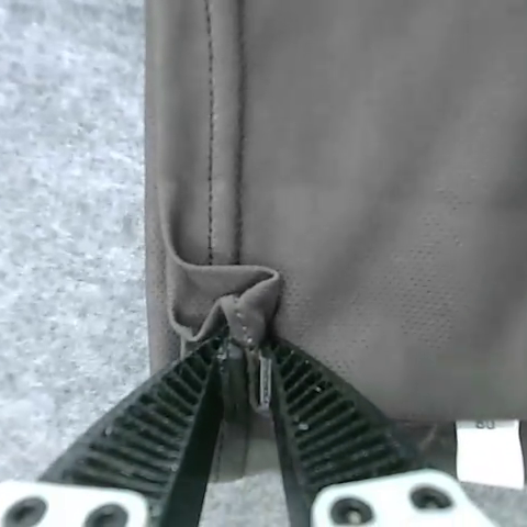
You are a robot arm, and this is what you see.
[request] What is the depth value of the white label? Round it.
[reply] 13 centimeters
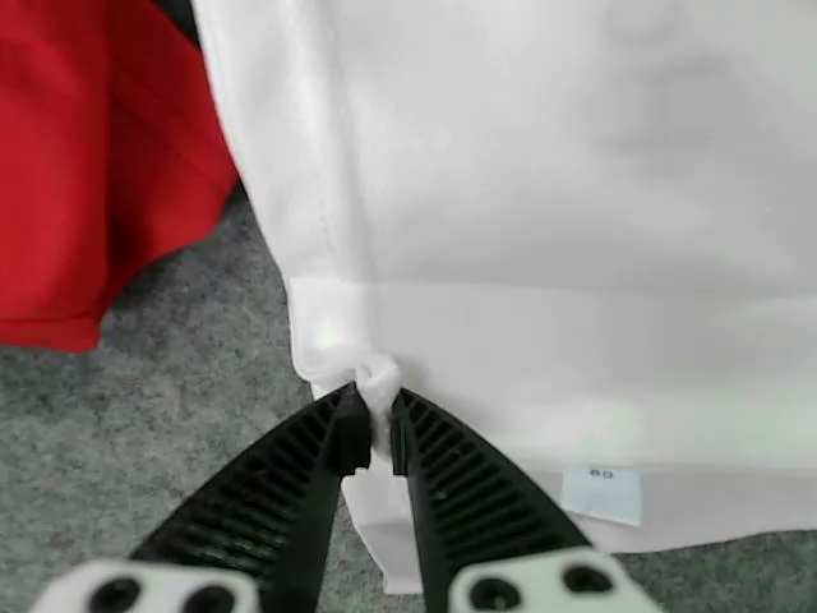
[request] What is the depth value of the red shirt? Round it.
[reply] 9 centimeters
